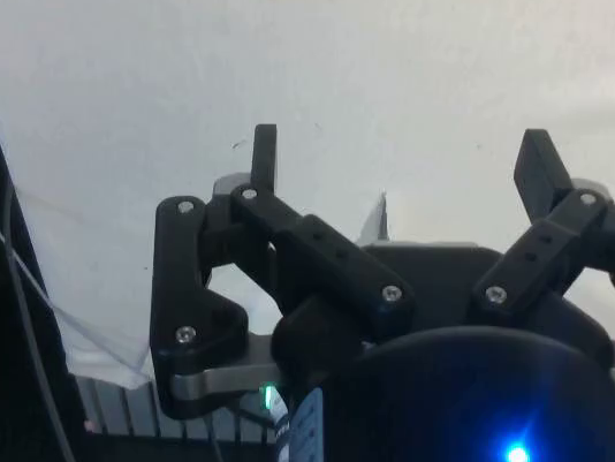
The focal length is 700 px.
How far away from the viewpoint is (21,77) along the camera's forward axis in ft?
2.05

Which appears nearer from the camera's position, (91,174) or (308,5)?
(308,5)

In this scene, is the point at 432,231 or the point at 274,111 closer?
the point at 274,111

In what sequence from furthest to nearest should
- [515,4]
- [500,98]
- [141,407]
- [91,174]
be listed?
[141,407] > [91,174] > [500,98] > [515,4]

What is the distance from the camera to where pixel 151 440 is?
3.536ft

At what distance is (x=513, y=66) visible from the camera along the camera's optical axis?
1.955ft

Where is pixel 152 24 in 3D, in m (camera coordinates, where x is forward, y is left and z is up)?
(0.584, 0.128, 0.171)

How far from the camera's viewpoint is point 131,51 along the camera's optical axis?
1.977ft

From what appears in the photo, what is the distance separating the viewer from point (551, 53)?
587mm

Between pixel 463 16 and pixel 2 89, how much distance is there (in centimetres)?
40.7

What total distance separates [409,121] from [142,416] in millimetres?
635

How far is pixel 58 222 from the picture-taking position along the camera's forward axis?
0.75 meters

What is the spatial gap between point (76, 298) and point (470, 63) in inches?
20.87

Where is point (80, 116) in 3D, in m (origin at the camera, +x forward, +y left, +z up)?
(0.654, 0.211, 0.106)

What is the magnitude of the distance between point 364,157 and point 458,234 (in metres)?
0.14

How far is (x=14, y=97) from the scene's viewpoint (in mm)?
640

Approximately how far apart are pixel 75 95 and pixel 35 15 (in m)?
0.08

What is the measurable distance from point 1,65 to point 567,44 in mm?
481

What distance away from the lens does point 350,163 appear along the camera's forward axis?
26.63 inches

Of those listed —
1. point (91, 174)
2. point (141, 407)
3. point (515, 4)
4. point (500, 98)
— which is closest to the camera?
point (515, 4)

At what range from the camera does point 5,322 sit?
3.773 ft

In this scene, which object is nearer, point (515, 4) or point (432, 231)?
point (515, 4)

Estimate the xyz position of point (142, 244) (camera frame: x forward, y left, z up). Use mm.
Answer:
(771, 182, -15)
